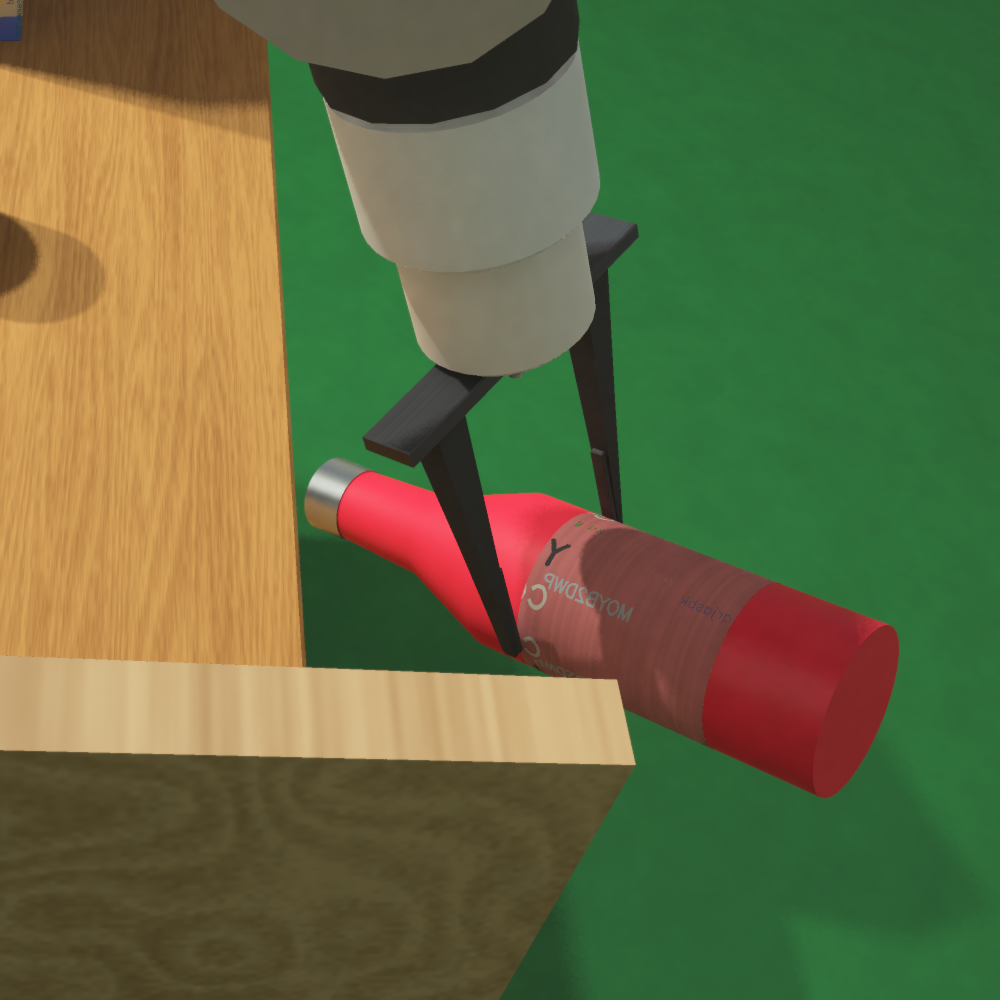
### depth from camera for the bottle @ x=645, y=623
0.515 m

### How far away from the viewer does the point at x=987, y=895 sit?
1.439 m

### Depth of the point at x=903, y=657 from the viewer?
1.613 m

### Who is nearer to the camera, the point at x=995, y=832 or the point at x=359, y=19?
the point at x=359, y=19

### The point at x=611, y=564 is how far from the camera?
0.530 m

